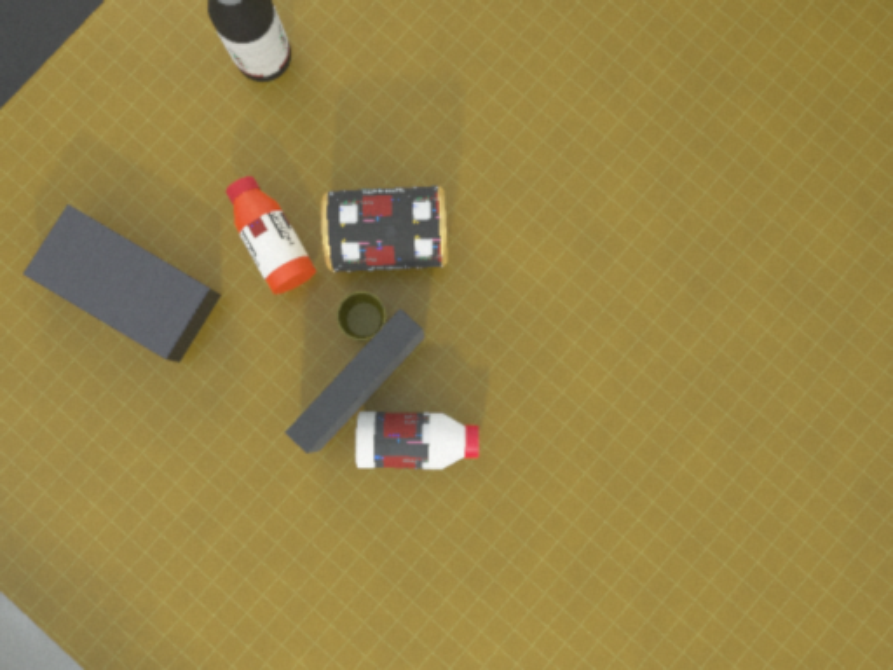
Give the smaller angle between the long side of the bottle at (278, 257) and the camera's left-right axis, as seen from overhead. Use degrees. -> 60
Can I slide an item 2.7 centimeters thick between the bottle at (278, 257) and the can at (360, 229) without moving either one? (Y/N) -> N
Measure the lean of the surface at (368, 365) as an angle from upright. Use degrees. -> 89
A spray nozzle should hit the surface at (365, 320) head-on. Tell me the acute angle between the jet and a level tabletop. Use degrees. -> 90
